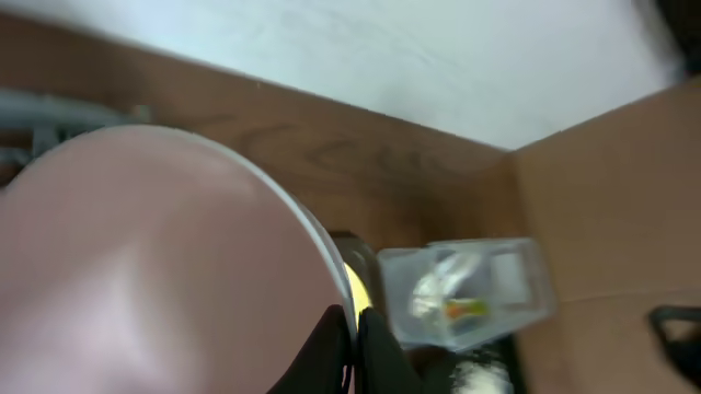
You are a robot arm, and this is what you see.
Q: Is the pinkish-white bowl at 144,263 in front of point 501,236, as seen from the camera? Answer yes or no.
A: yes
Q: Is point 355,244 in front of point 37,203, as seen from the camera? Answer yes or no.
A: no
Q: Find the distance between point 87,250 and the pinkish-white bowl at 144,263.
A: 1.8 cm
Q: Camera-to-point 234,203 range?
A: 12.7 cm
